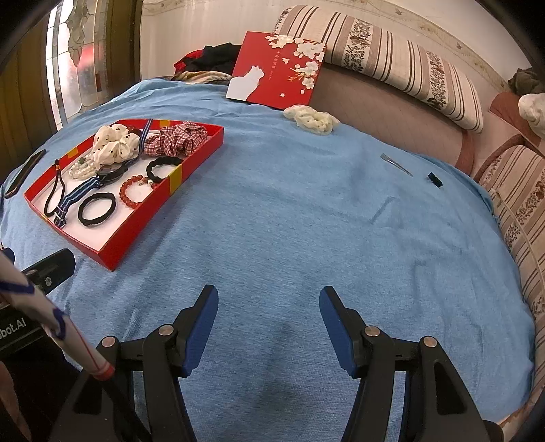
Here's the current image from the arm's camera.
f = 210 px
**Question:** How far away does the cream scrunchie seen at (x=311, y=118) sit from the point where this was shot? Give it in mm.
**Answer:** 406 mm

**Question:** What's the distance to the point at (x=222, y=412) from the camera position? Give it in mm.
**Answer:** 100 mm

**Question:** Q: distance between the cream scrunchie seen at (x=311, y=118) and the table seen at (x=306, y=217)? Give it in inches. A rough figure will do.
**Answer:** 12 in

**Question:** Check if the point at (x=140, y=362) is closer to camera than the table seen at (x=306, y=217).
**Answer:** yes

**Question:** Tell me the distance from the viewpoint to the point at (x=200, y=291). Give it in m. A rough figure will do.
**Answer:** 0.16 m

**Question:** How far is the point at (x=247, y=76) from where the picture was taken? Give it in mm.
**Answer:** 460 mm

